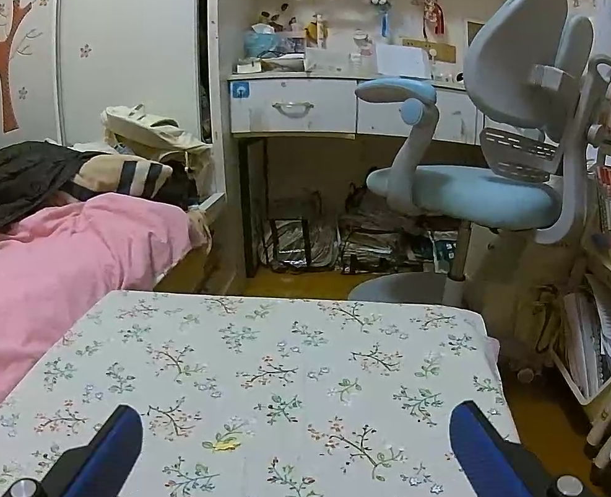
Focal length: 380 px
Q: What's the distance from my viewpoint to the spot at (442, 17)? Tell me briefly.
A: Seen from the camera, the spot at (442, 17) lies at a depth of 142.0 centimetres.
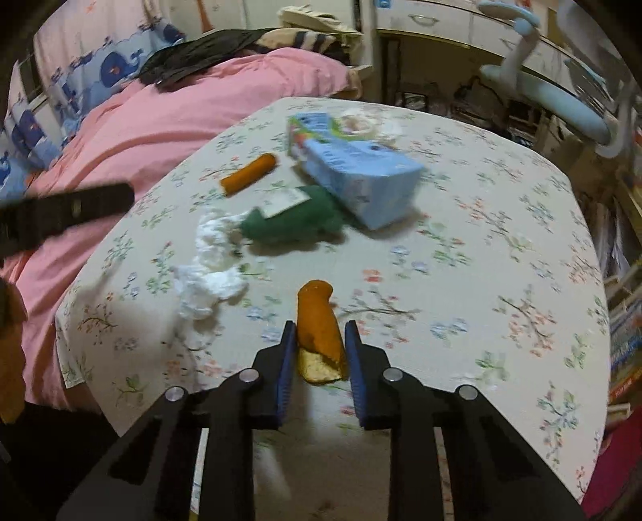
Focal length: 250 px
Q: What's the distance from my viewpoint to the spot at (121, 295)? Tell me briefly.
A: Seen from the camera, the spot at (121, 295) lies at a depth of 15.2 centimetres.
